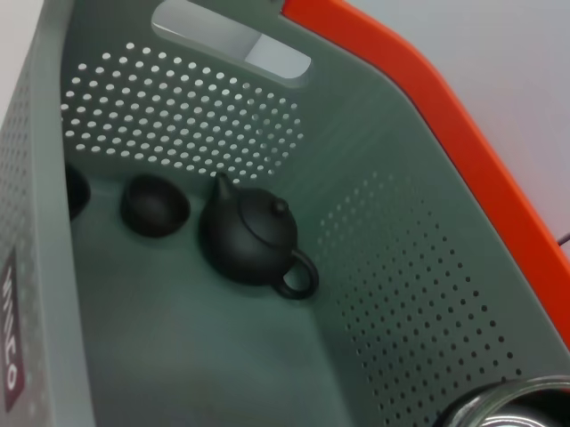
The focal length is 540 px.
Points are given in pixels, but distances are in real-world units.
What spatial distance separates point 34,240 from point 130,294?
19.5 cm

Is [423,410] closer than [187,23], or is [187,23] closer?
[423,410]

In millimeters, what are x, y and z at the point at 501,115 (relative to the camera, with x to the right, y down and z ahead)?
(147, -71, 377)

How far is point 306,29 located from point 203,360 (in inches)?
8.46

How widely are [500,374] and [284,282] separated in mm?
173

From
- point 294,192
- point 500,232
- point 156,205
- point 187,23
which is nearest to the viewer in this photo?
point 500,232

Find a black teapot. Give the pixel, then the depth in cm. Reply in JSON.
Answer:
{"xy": [254, 237], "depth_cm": 38.2}

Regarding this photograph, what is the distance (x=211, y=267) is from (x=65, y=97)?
6.01 inches

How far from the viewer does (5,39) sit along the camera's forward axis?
1.398ft

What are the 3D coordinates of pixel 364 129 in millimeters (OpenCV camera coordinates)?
(54, -64, 396)

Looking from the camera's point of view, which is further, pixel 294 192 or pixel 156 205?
pixel 294 192

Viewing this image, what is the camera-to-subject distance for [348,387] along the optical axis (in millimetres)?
392

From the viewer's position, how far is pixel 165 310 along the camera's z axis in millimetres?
351

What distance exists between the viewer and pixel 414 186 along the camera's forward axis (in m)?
0.37

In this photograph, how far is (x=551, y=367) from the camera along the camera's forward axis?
0.28 metres

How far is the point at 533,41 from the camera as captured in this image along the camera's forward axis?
1.211ft

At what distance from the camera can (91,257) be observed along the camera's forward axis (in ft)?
1.12

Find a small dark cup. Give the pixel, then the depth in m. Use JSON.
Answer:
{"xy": [154, 204], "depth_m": 0.377}

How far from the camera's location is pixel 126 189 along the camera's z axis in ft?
1.22
